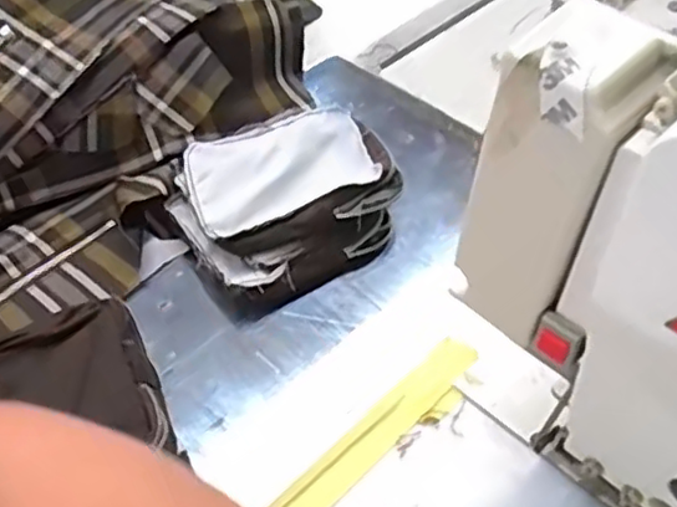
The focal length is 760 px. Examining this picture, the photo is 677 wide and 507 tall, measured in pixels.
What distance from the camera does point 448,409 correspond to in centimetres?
44.1

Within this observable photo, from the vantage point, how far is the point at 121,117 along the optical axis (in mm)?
552

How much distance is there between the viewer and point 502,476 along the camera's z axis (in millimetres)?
416

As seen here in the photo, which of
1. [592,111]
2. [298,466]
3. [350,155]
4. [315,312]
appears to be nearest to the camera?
[592,111]

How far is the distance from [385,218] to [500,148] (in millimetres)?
260

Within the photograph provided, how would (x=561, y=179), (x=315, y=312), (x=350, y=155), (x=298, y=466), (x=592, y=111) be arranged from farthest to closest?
(x=350, y=155) → (x=315, y=312) → (x=298, y=466) → (x=561, y=179) → (x=592, y=111)

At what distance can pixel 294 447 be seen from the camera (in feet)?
1.38

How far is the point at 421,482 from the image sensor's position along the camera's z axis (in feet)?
1.35

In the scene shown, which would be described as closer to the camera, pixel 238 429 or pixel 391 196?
pixel 238 429

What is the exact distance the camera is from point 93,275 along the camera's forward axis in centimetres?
50.6

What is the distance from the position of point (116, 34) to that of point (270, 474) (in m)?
0.34

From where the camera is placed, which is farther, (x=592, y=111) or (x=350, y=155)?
(x=350, y=155)

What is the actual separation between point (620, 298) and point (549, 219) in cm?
3.9

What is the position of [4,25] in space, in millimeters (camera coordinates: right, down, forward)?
(-237, -162, 528)

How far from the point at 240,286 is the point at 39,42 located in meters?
0.24

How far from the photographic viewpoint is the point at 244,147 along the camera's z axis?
1.819 feet

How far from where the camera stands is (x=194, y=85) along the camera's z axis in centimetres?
56.3

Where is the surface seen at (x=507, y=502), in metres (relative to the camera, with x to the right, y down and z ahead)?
(0.089, 0.133, 0.405)

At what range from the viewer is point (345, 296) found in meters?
0.50

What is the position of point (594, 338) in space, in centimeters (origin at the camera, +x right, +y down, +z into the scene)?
(9.5, 3.2, 28.8)

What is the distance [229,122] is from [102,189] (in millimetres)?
112

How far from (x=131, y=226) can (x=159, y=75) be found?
0.409 feet
